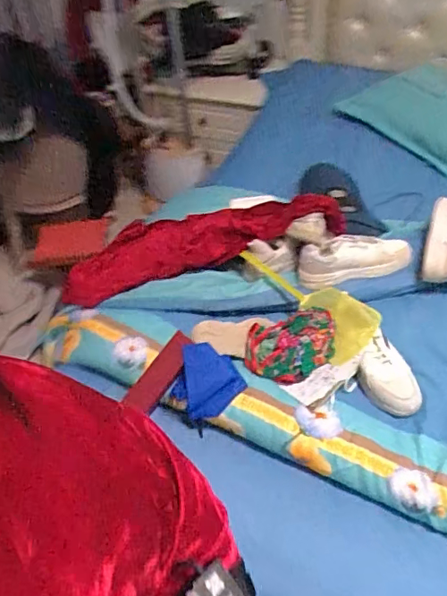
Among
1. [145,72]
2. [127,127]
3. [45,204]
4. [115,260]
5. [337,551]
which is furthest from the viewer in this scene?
[145,72]

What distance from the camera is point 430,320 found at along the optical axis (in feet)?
3.735

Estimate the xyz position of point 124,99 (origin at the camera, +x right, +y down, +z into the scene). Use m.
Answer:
(-0.447, -0.894, 2.257)

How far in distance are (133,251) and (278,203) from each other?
1.303ft

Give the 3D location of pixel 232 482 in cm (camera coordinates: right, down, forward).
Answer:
(1.7, 34.1, 91.5)

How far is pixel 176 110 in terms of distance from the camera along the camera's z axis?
2.410 metres

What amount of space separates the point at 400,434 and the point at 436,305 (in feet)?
1.209

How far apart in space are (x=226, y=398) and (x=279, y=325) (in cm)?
18.9

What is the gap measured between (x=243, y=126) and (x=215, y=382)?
1807 mm

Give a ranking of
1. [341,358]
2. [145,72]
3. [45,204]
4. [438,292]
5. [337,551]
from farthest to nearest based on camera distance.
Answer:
1. [145,72]
2. [45,204]
3. [438,292]
4. [341,358]
5. [337,551]

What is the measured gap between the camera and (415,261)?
1.155 m

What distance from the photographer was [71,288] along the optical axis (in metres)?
1.269

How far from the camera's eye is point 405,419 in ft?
3.018

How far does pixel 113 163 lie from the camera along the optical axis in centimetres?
255.6

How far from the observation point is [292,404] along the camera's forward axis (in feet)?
3.021

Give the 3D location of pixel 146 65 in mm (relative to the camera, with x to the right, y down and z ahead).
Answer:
(-417, -1249, 2695)

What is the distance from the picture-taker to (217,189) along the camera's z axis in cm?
156.8

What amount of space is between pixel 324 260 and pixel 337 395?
31.0cm

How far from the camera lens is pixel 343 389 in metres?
0.961

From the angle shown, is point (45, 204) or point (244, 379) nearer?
point (244, 379)

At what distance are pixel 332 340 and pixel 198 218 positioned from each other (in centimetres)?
52.1

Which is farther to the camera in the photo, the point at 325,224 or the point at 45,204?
the point at 45,204

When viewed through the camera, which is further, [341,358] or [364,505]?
[341,358]
